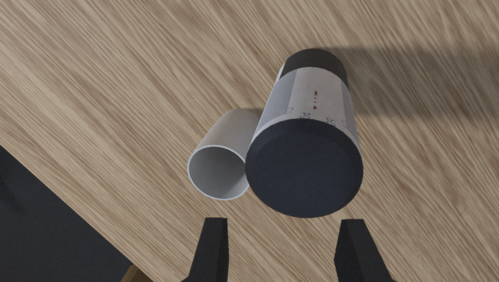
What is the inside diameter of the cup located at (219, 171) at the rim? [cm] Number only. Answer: 4.3
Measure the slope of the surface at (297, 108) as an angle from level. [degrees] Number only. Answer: 90
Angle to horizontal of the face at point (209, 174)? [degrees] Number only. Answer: 89
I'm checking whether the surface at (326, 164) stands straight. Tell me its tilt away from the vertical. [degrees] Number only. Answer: 90
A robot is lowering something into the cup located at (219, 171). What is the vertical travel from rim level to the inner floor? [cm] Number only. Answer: 6.7
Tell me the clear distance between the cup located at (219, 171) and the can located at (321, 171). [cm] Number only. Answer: 2.5
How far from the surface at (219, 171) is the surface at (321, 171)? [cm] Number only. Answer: 14.0
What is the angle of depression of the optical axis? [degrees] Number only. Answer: 60
